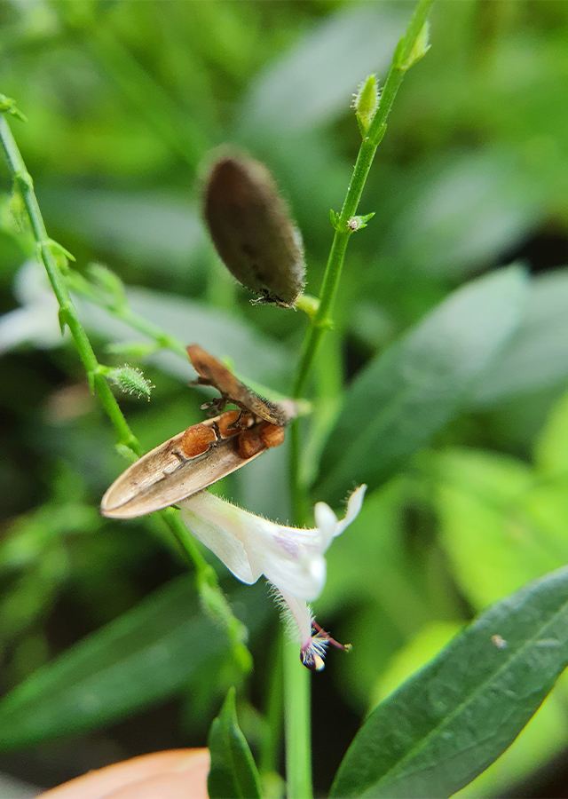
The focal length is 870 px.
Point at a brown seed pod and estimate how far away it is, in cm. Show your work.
Position in the image: (254, 229)
Edge pixels: (222, 156), (287, 307)
Span in the image = sqrt((287 - 222)^2 + (307 - 156)^2) = 164 px
True span: about 1.5 cm
Distance = focal length * true span / span in the image = 870 * 1.5 / 164 = 8.0 cm
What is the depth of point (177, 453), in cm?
7.8
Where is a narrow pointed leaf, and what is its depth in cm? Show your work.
Position in the image: (420, 382)
Edge pixels: (319, 497), (523, 270)
Span in the image = sqrt((523 - 319)^2 + (497 - 270)^2) = 305 px
True span: about 4.1 cm
Distance = focal length * true span / span in the image = 870 * 4.1 / 305 = 11.7 cm
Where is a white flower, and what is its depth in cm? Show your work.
Position in the image: (273, 555)
Edge pixels: (193, 494), (343, 647)
Span in the image = sqrt((343 - 193)^2 + (647 - 494)^2) = 214 px
True span: about 2.0 cm
Distance = focal length * true span / span in the image = 870 * 2.0 / 214 = 8.1 cm
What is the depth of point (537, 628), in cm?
8.5
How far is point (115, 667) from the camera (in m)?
0.119
